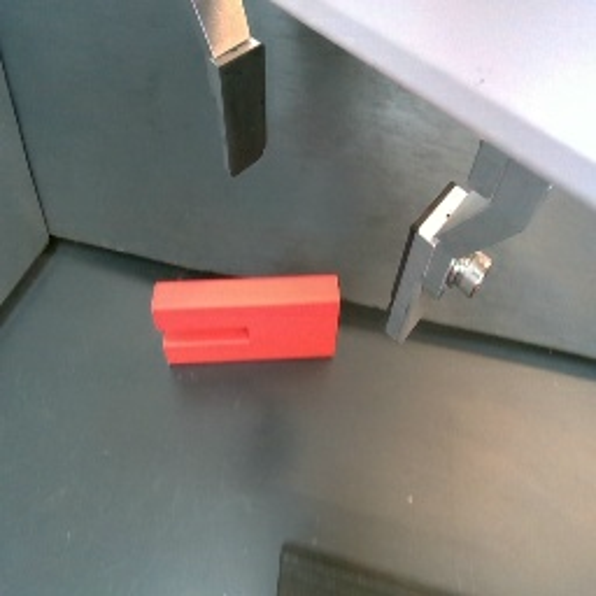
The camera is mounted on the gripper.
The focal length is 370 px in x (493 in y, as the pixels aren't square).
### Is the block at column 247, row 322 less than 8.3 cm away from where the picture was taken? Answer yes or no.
no

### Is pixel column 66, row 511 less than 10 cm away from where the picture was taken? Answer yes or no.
no

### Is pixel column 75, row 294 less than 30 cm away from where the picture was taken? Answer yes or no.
yes

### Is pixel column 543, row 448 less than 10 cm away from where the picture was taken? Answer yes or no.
no

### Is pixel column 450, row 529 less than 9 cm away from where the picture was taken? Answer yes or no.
no

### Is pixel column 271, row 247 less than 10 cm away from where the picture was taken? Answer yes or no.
no

